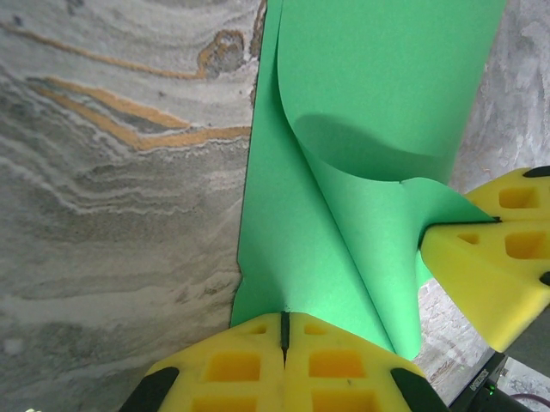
Input: Need to know the nearer one: point (303, 314) or point (353, 326).
Output: point (303, 314)
Input: Report the depth value at point (199, 398). [cm] Digits only.
Output: 5.8
Input: From the camera, how far is point (357, 113)? [cm] Digits only.
Output: 8.3
Input: Of point (202, 221) and point (399, 196), which one is farther from the camera?
Output: point (399, 196)
Input: How far from the camera would you say point (306, 241) is? [cm] Digits only.
Output: 8.7
Input: What is the Euclidean distance between point (353, 326) and point (199, 398)? [cm] Digits only.
Output: 7.1
Input: What distance separates point (303, 314) from point (357, 113)? [cm] Digits only.
Output: 5.3
